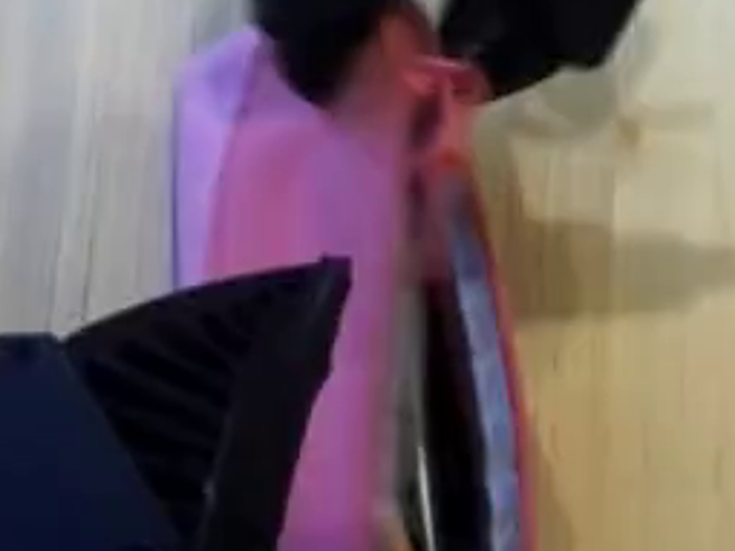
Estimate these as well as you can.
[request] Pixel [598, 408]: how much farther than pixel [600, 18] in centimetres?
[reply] 11.6
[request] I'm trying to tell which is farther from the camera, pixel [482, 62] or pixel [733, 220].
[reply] pixel [733, 220]
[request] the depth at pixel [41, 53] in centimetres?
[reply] 35.6
